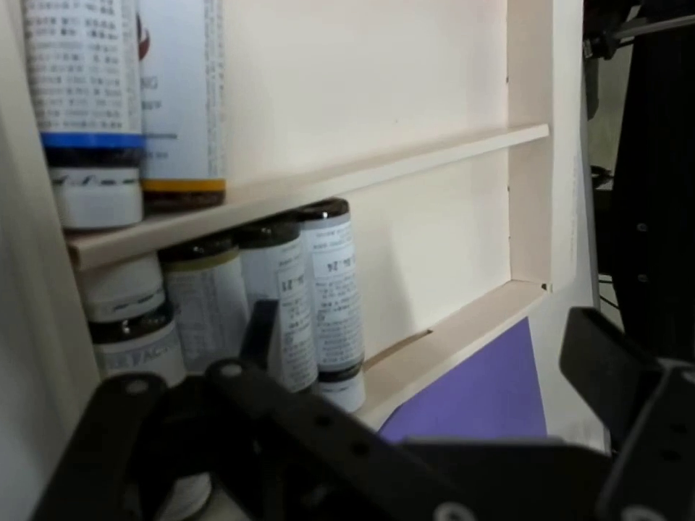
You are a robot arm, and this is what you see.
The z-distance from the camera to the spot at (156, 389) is 0.105 m.
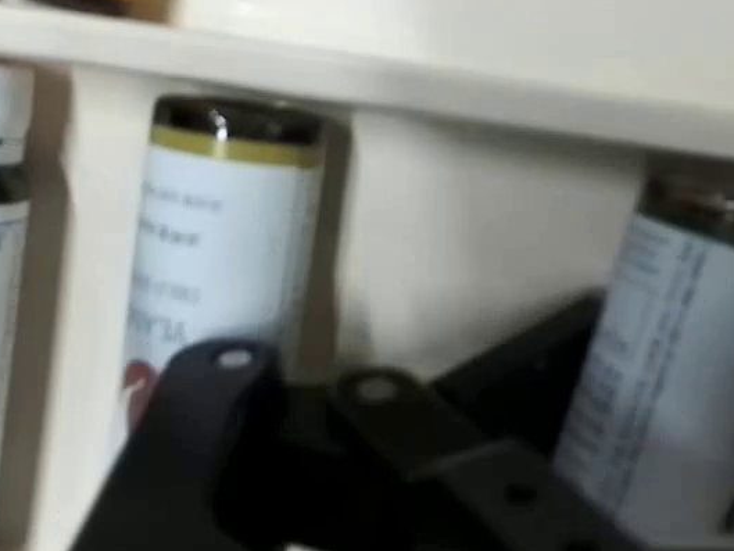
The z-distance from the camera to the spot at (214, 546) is 0.096 m.
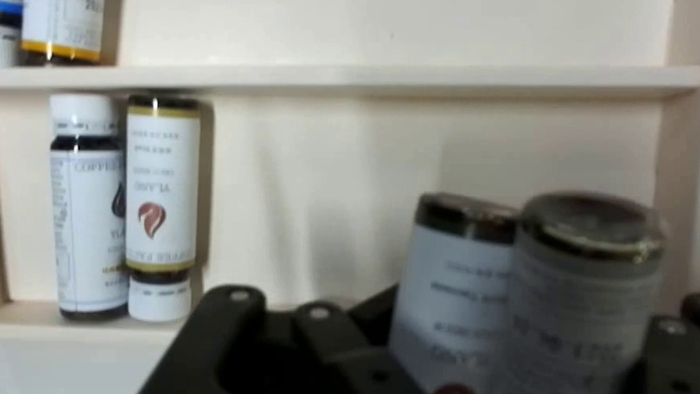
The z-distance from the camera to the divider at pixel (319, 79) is 0.191 m.
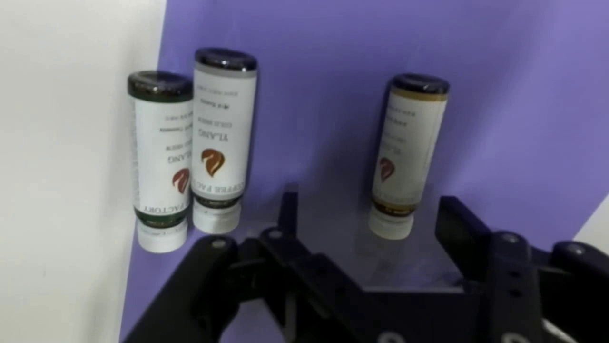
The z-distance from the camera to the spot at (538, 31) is 0.164 m.
